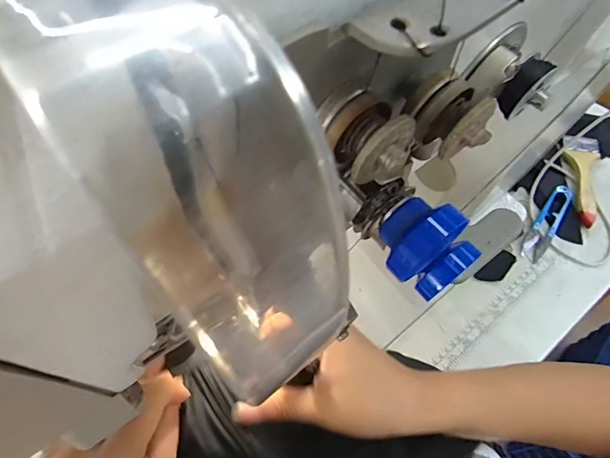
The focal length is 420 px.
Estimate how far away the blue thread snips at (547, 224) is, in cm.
51.4
